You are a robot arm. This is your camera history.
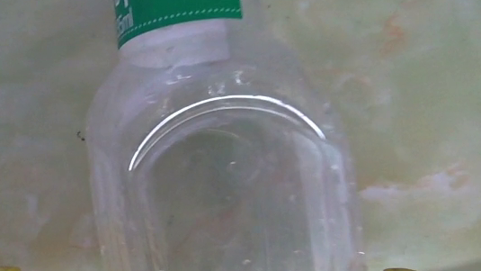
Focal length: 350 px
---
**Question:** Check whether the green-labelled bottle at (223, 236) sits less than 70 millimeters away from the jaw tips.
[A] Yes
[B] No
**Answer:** [A] Yes

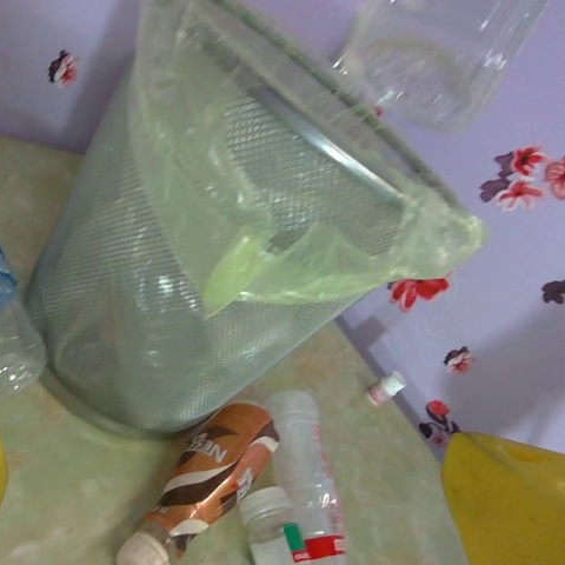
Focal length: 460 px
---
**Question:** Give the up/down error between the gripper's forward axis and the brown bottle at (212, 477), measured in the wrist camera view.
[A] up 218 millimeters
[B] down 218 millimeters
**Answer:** [B] down 218 millimeters

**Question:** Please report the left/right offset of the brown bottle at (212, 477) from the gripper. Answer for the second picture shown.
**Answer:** left 8 millimeters

